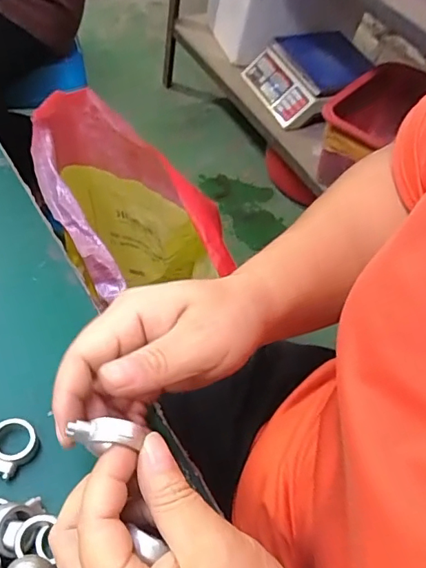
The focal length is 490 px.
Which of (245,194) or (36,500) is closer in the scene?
(36,500)

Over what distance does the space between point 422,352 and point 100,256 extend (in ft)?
1.335

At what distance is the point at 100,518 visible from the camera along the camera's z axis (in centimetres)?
16.9

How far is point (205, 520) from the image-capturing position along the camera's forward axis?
178 mm

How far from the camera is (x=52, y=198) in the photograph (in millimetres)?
586

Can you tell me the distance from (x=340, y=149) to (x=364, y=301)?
100.9 cm

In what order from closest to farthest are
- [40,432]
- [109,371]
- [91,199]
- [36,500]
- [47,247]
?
[109,371] → [36,500] → [40,432] → [47,247] → [91,199]

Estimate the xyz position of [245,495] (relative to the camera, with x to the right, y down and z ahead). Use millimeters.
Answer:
(24, 158, 351)

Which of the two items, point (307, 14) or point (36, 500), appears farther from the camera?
point (307, 14)

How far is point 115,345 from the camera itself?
0.227 m

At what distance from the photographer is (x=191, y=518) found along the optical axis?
177 mm

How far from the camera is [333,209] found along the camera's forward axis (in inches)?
13.36

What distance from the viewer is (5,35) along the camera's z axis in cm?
88.4

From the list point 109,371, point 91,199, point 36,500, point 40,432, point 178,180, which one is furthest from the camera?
point 91,199

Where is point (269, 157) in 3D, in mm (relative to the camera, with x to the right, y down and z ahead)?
(141, -336, 1567)

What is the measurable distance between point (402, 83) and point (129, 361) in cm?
133.5

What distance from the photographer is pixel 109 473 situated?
0.183m

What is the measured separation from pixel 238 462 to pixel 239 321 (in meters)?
0.209

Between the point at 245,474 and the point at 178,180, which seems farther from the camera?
the point at 178,180

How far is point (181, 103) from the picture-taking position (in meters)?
1.811

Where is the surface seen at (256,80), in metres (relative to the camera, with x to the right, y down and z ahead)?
(0.097, -0.536, 1.560)

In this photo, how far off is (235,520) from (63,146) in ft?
1.744

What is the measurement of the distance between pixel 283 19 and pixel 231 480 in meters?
1.422
